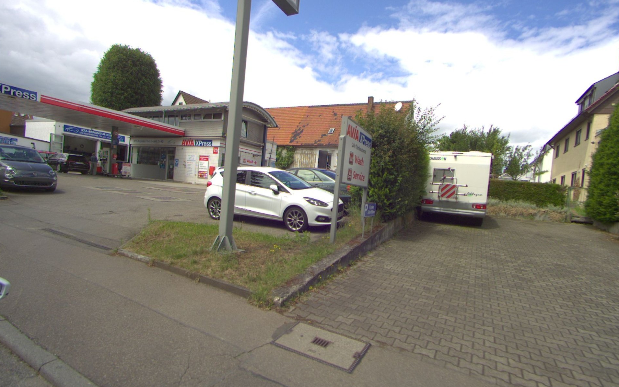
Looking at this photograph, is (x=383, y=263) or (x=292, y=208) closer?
(x=383, y=263)

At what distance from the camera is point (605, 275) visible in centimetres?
651

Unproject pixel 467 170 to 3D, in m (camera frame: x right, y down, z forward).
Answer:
(5.70, -0.78, 11.52)

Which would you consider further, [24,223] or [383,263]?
[24,223]

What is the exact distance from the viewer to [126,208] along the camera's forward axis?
32.3 feet

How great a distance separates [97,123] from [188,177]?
7.37 m

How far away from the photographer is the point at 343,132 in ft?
20.6

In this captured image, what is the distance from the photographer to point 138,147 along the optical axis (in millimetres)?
30272

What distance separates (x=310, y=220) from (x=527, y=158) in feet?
65.4

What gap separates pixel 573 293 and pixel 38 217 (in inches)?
454

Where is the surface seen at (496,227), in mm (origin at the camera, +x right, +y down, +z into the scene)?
(7137, 1242, 12157)

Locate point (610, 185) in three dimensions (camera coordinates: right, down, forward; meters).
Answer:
(11.66, -0.30, 12.36)

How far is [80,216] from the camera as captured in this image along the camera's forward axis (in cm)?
838

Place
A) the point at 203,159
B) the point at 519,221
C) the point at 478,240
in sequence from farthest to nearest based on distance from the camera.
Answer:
the point at 203,159
the point at 519,221
the point at 478,240

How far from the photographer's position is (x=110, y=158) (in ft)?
84.8

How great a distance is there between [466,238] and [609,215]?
285 inches

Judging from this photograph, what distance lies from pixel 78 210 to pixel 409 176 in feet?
30.6

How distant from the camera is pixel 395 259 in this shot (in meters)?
6.58

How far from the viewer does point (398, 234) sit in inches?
365

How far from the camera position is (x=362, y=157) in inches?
285

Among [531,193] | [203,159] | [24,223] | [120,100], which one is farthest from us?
[120,100]

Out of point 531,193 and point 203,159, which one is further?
point 203,159

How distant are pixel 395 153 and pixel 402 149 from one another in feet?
0.89
